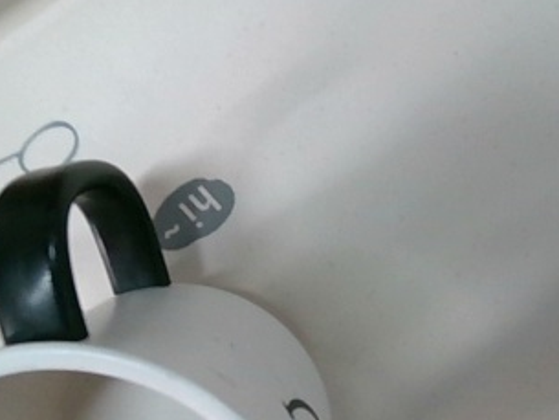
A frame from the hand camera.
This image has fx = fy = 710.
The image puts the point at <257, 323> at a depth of 0.176 m.
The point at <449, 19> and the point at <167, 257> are 0.107 m apart.
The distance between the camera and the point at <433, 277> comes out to 0.207 m.
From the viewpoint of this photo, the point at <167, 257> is 0.214 m away.
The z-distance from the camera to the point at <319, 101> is 0.206 m.
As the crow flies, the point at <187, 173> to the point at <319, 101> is 0.043 m.
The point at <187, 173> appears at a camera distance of 0.212 m.
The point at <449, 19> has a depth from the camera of 0.201 m.
